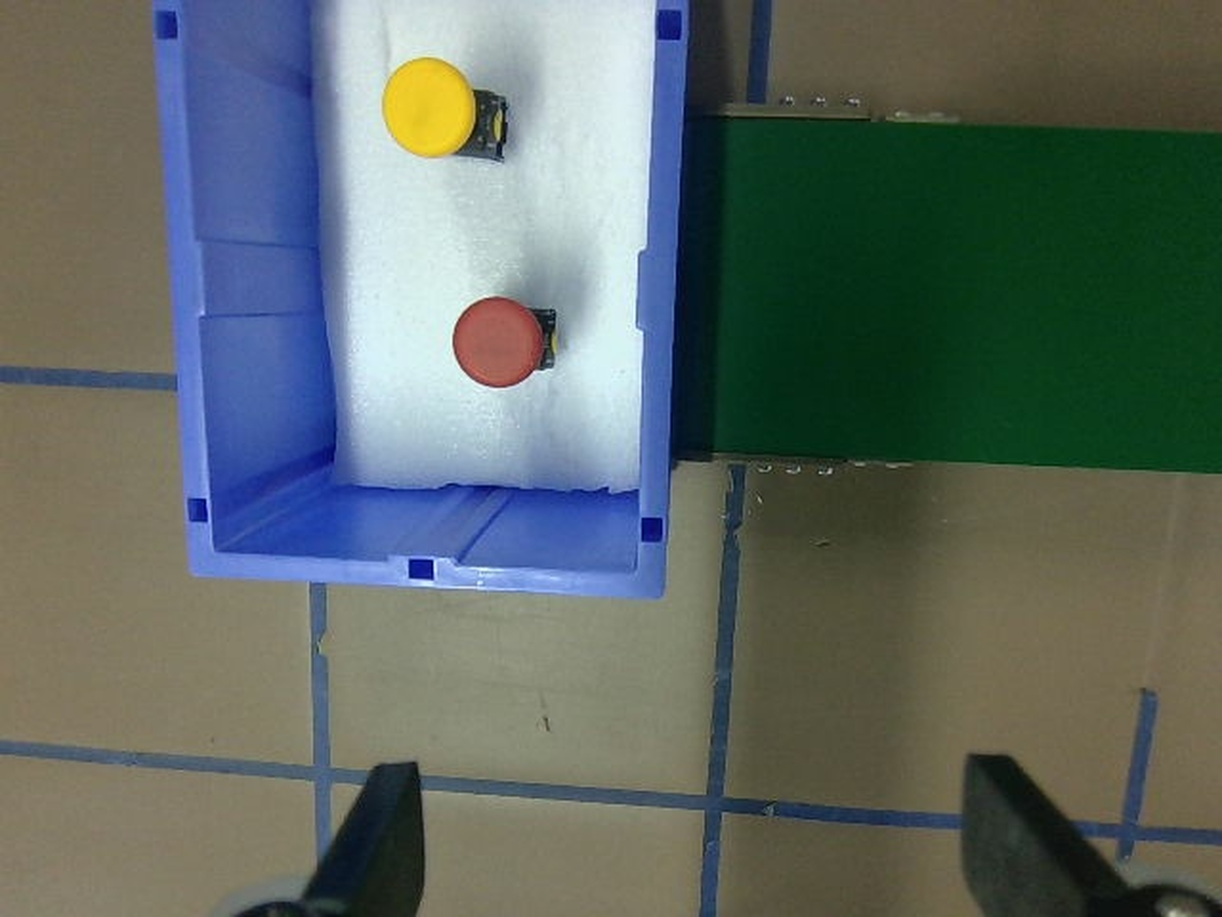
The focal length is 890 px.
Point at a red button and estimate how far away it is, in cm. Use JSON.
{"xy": [499, 335], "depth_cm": 37.4}
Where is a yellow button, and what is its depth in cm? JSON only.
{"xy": [426, 100], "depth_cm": 35.7}
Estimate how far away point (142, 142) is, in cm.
47.9
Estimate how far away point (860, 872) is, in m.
0.534
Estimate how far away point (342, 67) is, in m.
0.436
